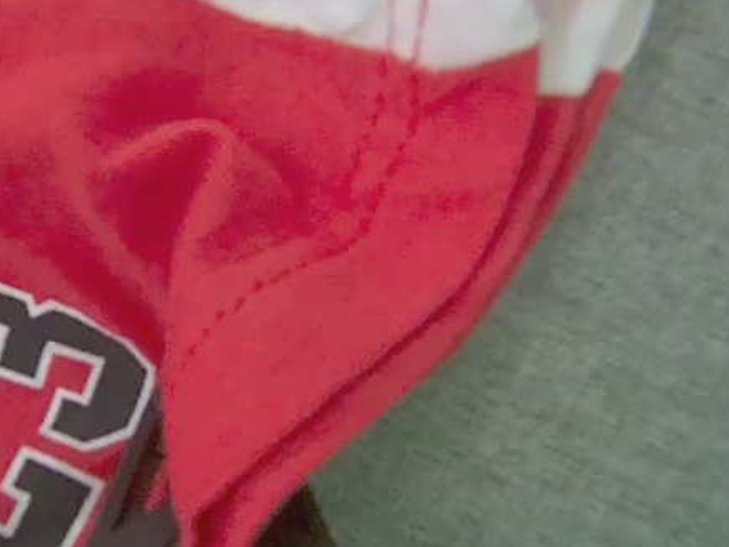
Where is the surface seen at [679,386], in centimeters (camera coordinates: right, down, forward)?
(3.7, 1.4, 10.5)

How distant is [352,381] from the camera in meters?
0.088

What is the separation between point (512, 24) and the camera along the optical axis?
9.6 centimetres

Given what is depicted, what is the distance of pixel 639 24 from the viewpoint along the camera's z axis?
0.343 feet

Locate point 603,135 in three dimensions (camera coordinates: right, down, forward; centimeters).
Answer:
(2.8, -1.7, 10.7)

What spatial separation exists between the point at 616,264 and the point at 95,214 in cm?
6.3

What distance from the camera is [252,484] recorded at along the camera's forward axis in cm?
8.0

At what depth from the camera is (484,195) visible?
3.80 inches

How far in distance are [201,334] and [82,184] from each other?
24mm

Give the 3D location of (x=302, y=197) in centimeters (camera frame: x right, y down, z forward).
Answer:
(-0.8, -0.9, 10.0)

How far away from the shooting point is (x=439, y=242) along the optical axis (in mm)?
96

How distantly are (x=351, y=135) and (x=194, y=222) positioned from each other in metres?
0.022

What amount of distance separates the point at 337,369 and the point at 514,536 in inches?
1.39

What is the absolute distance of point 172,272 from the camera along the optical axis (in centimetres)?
9.6

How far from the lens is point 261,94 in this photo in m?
0.102

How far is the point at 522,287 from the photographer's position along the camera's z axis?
106 millimetres
